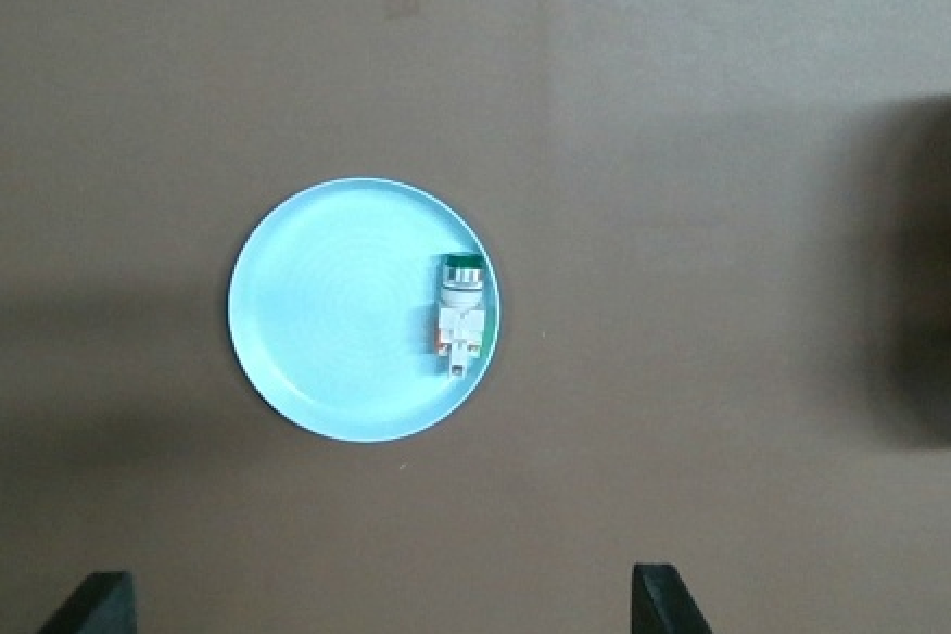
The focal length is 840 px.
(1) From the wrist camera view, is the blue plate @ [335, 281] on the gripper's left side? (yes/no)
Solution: yes
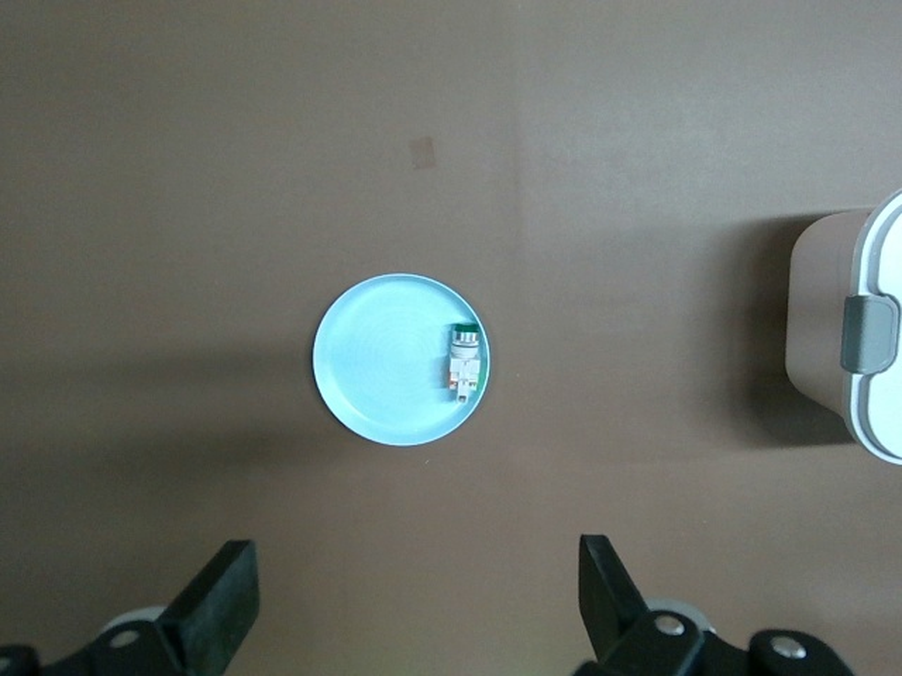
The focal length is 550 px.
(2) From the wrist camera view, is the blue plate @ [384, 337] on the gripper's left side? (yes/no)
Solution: yes
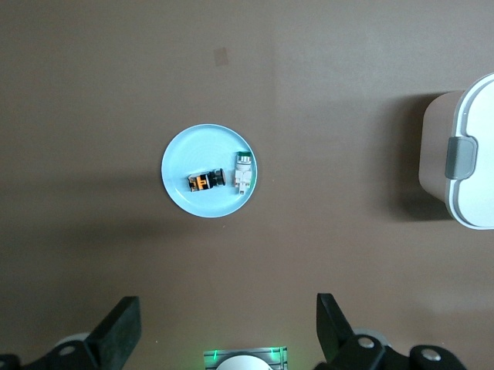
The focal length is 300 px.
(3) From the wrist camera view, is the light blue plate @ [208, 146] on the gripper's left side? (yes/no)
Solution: yes
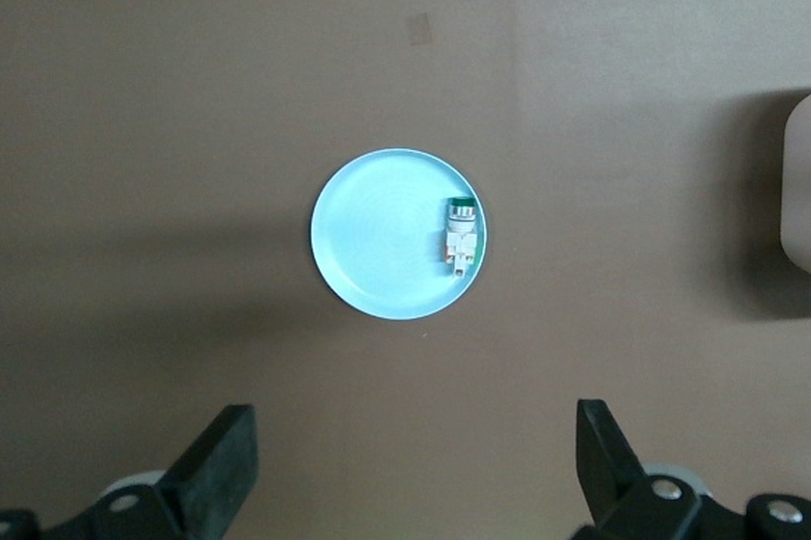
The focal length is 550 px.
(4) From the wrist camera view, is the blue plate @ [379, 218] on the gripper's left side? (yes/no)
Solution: yes
